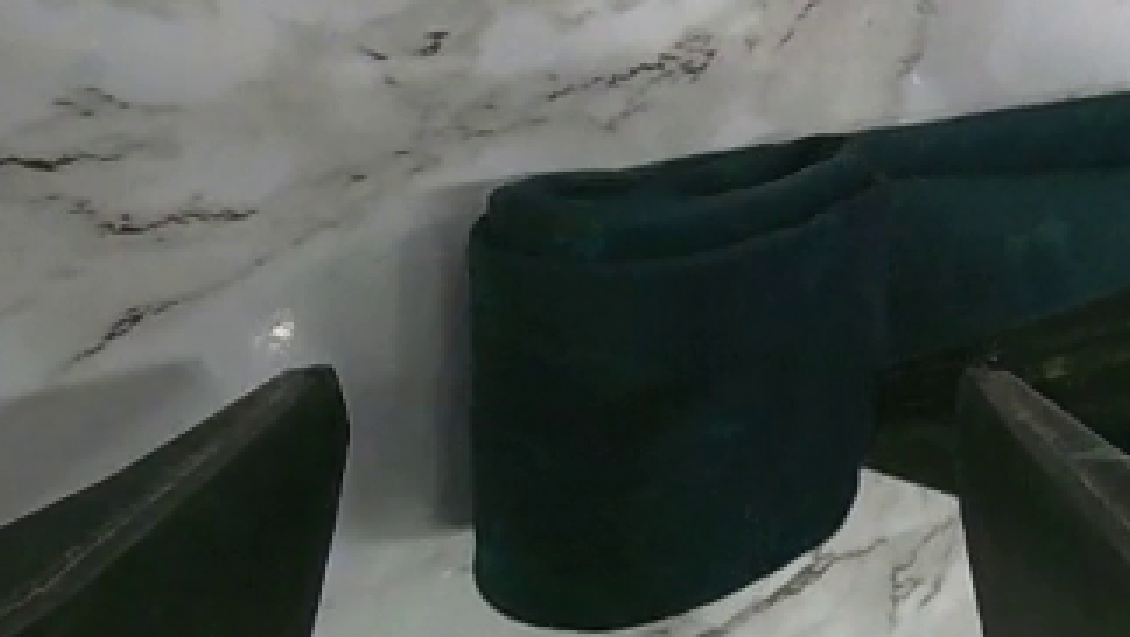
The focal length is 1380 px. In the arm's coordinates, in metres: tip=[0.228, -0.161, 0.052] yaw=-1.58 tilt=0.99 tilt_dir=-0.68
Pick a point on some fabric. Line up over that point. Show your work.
Fabric: at (683, 323)
Going straight down, the gripper lands at: (517, 361)
Gap right in the image ≈ 0.016 m
Gap up in the image ≈ 0.003 m
Image right, in the arm's axes = (cos(yaw), sin(yaw)) = (cos(-1.58), sin(-1.58)) = (-0.009, -1.000)
Image up, in the arm's axes = (-sin(yaw), cos(yaw)) = (1.000, -0.009)
Move = gap right × image right + gap up × image up = 0.016 × (-0.009, -1.000) + 0.003 × (1.000, -0.009) = (0.003, -0.016) m
Goal = tip + move = (0.228, -0.161) + (0.003, -0.016) = (0.231, -0.177) m
Distance to move = √(0.003² + (-0.016)²) = 0.016 m
Lined up to begin with (within 0.02 m)? 0.016 < 0.02, so yes
